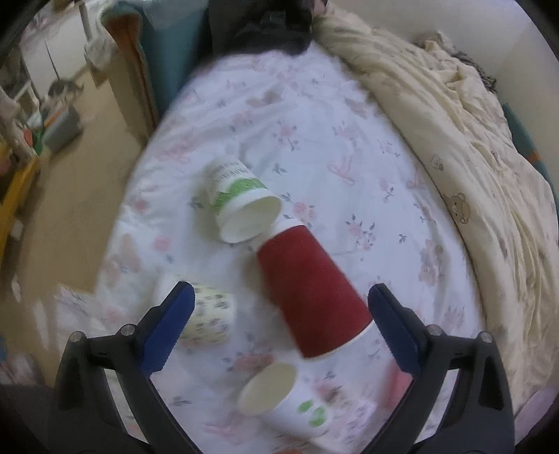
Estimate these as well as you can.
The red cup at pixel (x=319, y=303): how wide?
6.8cm

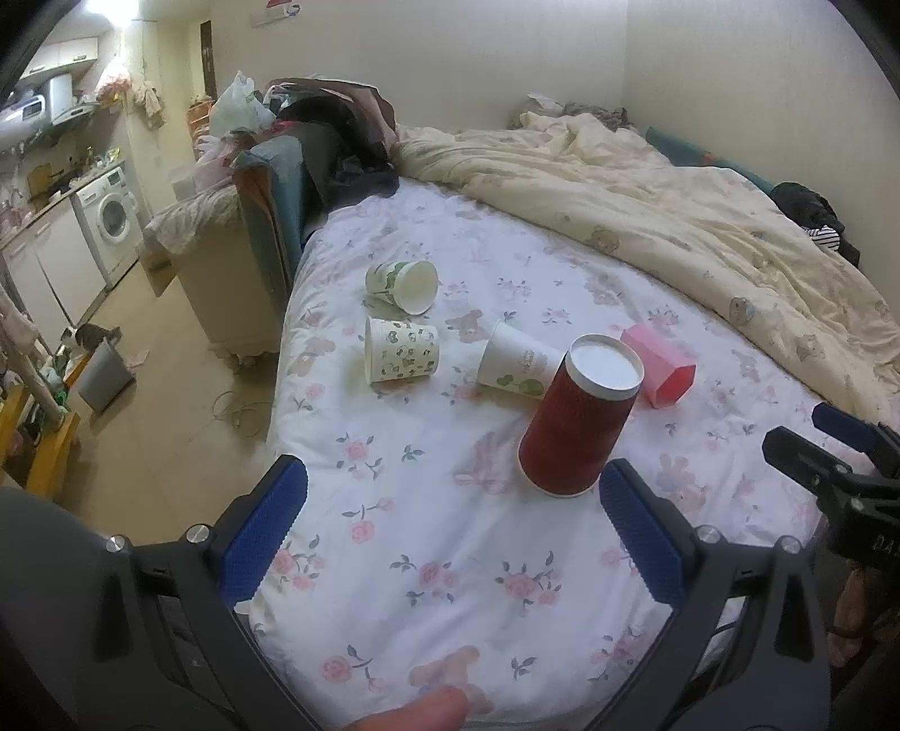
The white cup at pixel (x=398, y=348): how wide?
7.4cm

